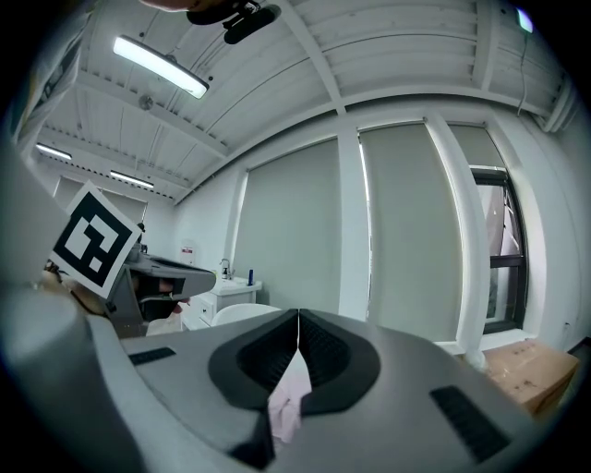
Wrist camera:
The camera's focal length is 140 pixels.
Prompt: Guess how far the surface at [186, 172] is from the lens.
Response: 2.61 meters, roughly.

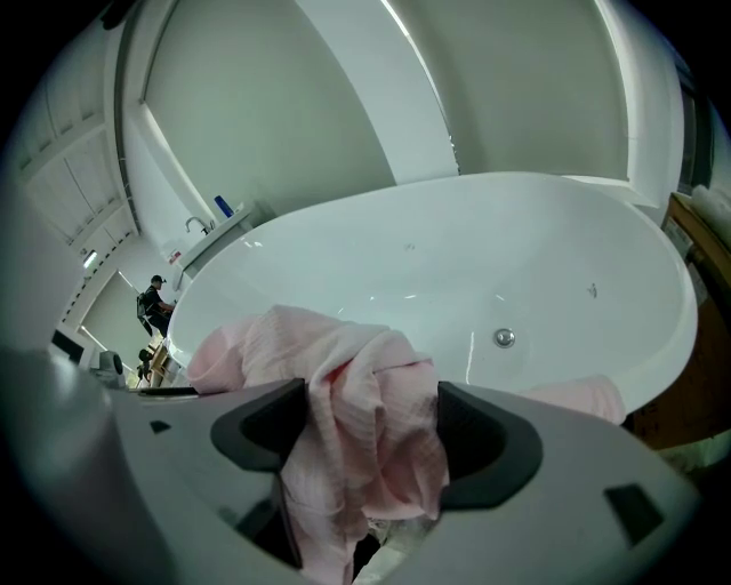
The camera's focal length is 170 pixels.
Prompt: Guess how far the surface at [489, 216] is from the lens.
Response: 0.43 meters, roughly.

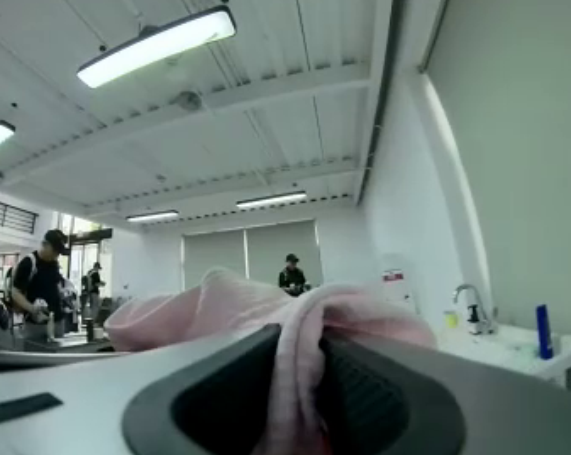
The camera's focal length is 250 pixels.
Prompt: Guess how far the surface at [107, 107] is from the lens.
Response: 2.14 meters, roughly.

